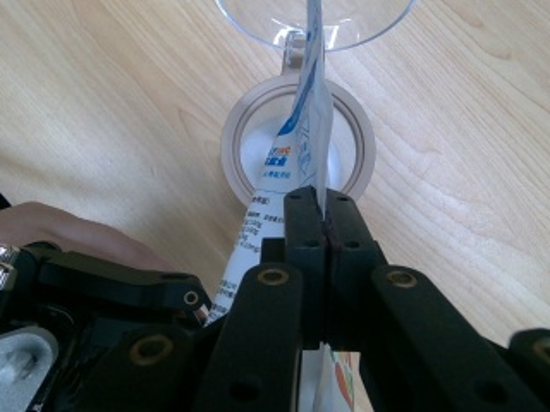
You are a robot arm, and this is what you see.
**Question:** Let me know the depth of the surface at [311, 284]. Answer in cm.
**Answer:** 8.4 cm.

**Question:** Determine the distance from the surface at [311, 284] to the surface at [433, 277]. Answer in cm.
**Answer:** 23.0 cm.

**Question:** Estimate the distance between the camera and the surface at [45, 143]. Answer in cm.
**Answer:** 27.9 cm.

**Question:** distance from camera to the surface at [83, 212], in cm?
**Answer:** 27.8 cm.

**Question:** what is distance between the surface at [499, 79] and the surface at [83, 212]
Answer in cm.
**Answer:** 33.4 cm.

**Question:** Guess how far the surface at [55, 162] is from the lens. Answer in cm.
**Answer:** 27.9 cm.

